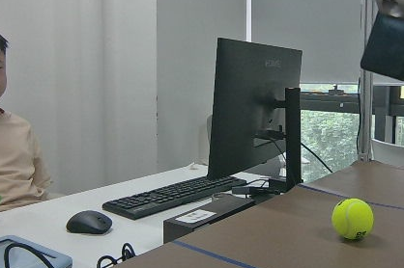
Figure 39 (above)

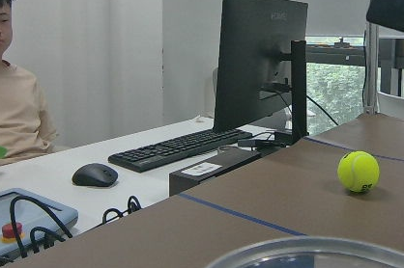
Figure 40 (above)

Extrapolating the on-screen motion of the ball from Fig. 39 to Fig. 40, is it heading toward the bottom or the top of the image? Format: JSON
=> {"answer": "the top"}
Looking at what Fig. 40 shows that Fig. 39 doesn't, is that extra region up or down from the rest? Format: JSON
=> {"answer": "down"}
